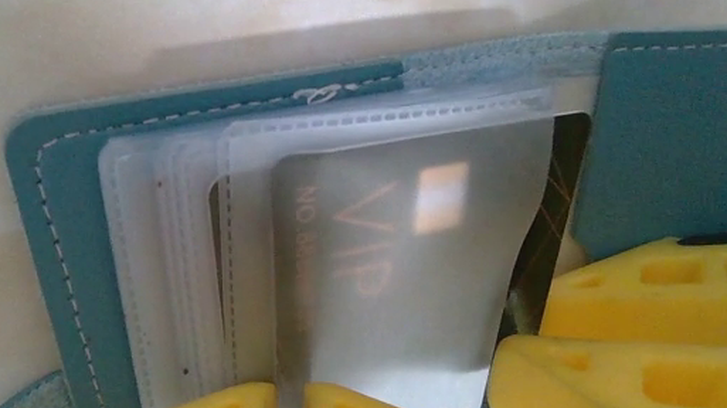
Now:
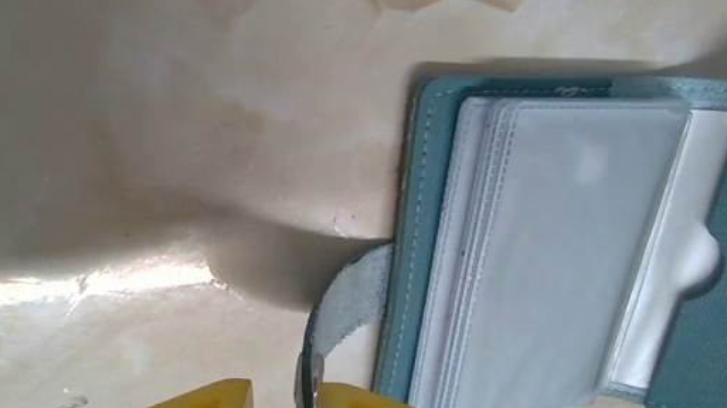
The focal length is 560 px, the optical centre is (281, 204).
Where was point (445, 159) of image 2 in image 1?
[101, 244]
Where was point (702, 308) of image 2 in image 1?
hidden
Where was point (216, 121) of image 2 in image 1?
out of view
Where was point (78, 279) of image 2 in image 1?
out of view
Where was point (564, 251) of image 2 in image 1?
[358, 332]
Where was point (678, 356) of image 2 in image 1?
hidden
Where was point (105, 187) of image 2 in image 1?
out of view
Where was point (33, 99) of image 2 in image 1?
out of view
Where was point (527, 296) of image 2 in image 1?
hidden
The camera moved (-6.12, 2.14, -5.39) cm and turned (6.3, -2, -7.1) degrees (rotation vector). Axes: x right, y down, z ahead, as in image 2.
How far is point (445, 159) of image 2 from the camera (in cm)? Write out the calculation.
Same point in image 1: (101, 244)
Lens distortion: small
With the camera's turn undone = (101, 244) rotated by (-6.3, 2, 7.1) degrees = (113, 284)
Parallax in x = 113 - 445 = -332 px
Pixels from centre = 113 - 281 = -168 px
Depth = (focal length * move right - pixels from centre * move ahead) / parallax = (560 * (-6.12) - (-168) * (-5.39)) / (-332) = (-3427.2 - 905.52) / (-332) = -4332.72 / (-332) = 13.1 cm
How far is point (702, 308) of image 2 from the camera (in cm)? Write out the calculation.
Same point in image 1: hidden, so can't triangulate
Depth ≈ 16.1 cm
